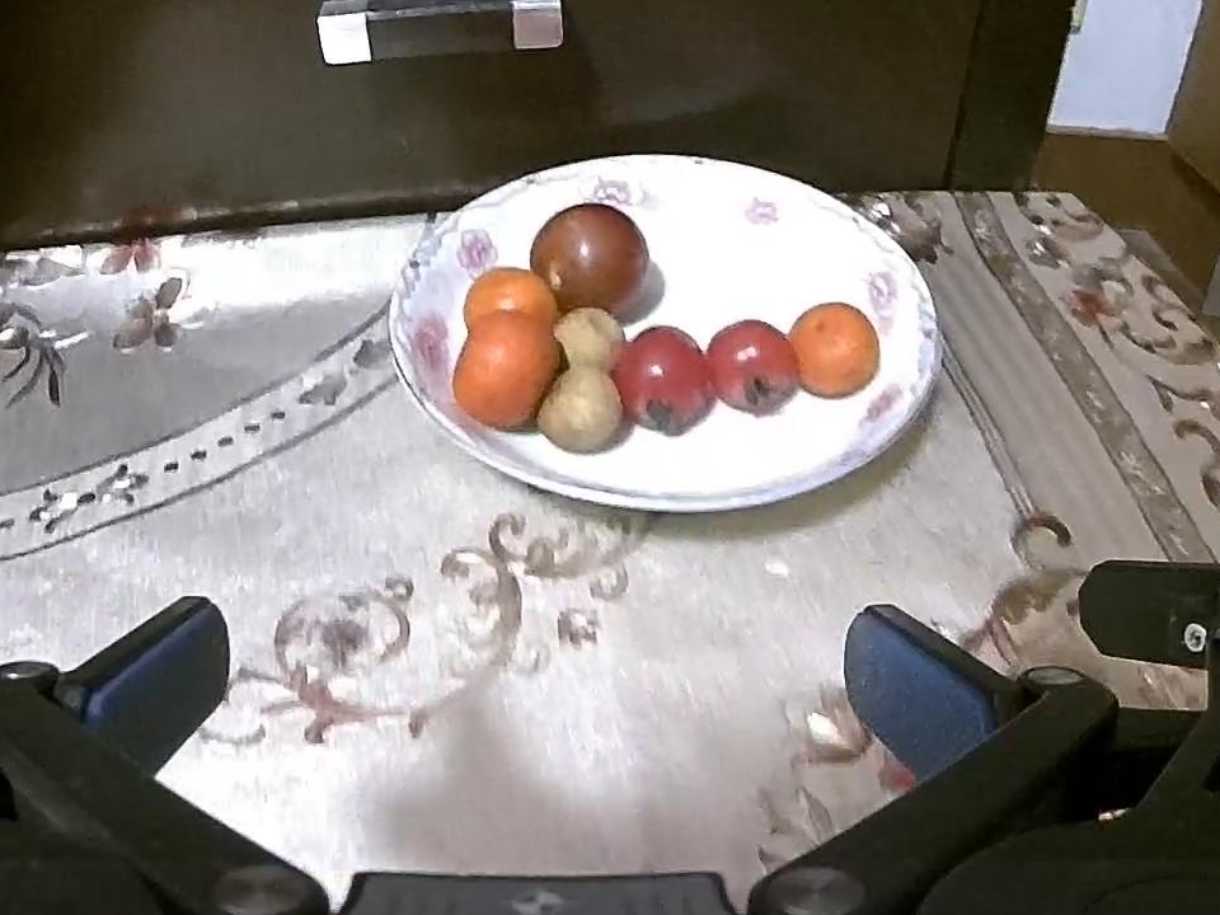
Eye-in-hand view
1. What does the dark red tomato at <756, 376> measure across?
[a] 3.9 cm
[b] 2.7 cm
[b] 2.7 cm
2. Which has the larger depth value, the dark red tomato at <756, 376> or the plate?
[a] the dark red tomato
[b] the plate
[b] the plate
